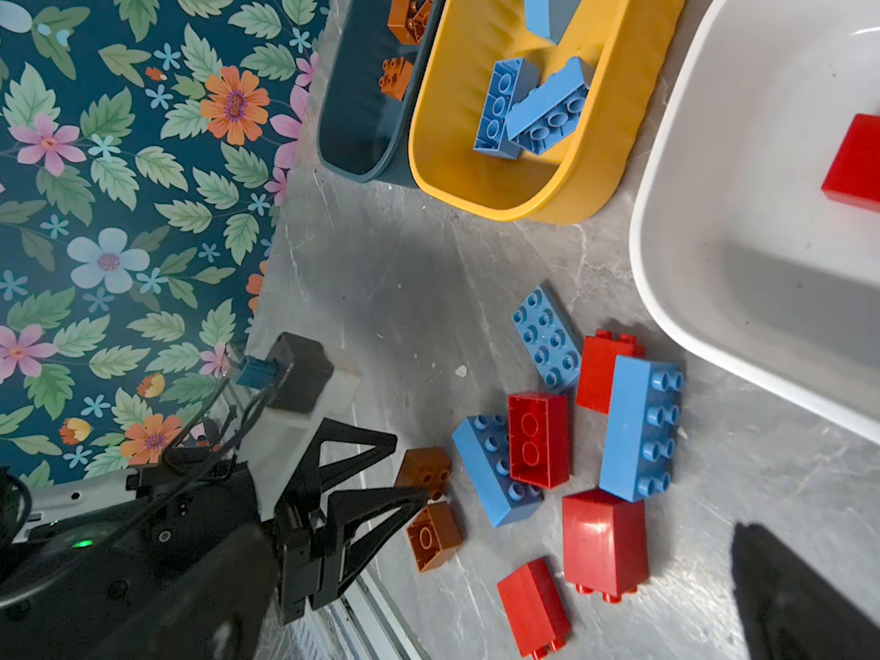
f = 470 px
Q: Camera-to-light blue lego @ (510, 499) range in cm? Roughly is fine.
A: Approximately 28 centimeters
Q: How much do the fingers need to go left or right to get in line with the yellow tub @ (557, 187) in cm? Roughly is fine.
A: 3 centimeters to the right
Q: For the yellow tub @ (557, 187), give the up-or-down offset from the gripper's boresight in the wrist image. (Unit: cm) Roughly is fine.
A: 2 centimeters up
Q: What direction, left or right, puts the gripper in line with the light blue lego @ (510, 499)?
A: Right
